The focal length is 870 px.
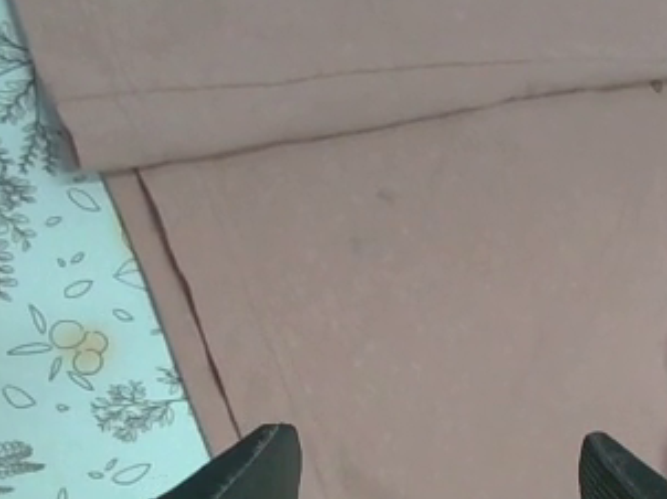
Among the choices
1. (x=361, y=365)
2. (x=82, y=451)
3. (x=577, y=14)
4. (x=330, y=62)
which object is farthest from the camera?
(x=577, y=14)

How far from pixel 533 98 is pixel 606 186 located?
5.2 cm

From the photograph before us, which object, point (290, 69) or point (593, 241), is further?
point (593, 241)

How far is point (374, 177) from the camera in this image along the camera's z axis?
0.329 meters

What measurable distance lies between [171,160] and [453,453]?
14.2 cm

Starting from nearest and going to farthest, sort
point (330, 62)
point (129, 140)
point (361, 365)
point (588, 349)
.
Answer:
point (129, 140), point (361, 365), point (330, 62), point (588, 349)

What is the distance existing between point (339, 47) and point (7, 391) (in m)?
0.170

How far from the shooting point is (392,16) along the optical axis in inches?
13.82

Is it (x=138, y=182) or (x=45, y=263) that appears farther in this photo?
(x=138, y=182)

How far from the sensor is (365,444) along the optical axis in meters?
0.297

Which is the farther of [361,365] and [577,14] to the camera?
[577,14]

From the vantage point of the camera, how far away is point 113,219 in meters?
0.279

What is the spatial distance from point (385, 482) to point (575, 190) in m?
0.159

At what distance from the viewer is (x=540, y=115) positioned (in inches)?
14.93

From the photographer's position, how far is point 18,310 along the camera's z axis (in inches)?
10.20

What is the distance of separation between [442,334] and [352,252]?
0.153 feet

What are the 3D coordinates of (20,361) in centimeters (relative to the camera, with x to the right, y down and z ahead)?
(-8.8, 3.2, 25.5)

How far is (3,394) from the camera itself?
0.251 meters

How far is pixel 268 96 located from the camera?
0.314 meters

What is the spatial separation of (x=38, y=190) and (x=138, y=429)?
7.6 centimetres

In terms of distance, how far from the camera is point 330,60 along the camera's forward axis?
0.331 metres

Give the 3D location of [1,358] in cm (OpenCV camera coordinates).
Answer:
(-9.2, 3.1, 25.3)

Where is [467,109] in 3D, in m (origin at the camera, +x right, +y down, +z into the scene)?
(0.055, -0.057, 0.359)
